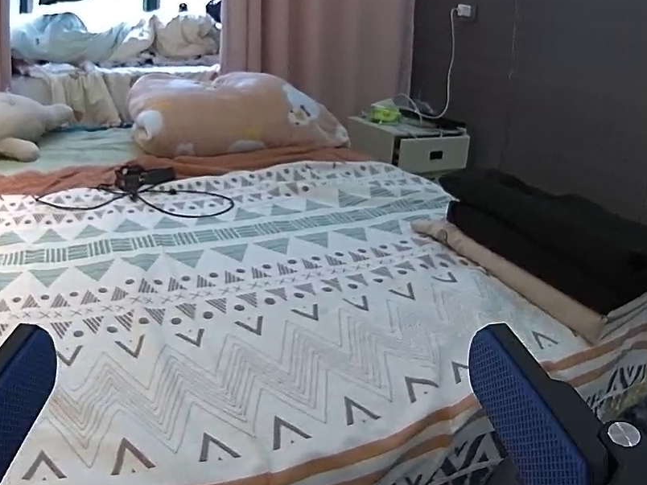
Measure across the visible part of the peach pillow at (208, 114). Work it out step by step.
Real span: about 62.1 cm
Edge pixels: (130, 116), (328, 112)
Apparent span = sqrt((328 - 130)^2 + (116 - 112)^2) = 198 px
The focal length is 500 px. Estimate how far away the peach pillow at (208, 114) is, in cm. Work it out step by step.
Distance from the camera = focal length * real span / apparent span = 500 * 62.1 / 198 = 156.8 cm
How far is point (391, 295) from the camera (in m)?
0.691
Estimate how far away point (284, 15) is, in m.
1.965
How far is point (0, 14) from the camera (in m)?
1.584
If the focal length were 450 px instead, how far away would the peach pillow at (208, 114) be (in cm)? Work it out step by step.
Distance from the camera = focal length * real span / apparent span = 450 * 62.1 / 198 = 141.1 cm
